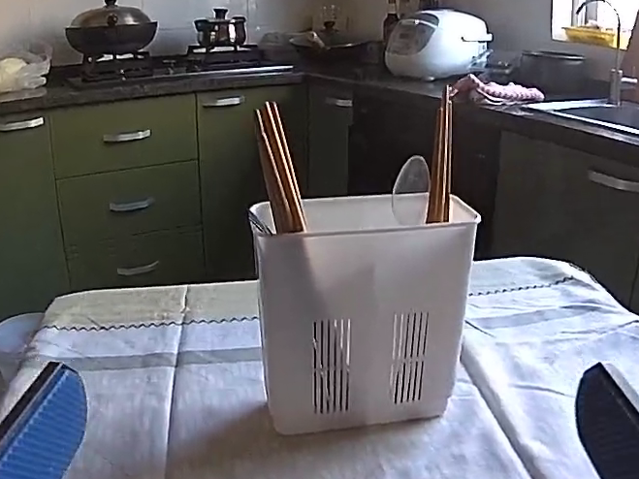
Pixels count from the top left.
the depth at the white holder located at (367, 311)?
37.8 cm
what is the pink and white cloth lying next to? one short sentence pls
It's on the counter next to the sink.
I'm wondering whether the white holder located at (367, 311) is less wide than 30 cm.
yes
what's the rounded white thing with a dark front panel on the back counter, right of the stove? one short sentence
It looks like a rice cooker.
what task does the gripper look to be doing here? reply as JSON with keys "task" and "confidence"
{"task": "handling utensils at a holder on the table, exact step unclear", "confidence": "low"}
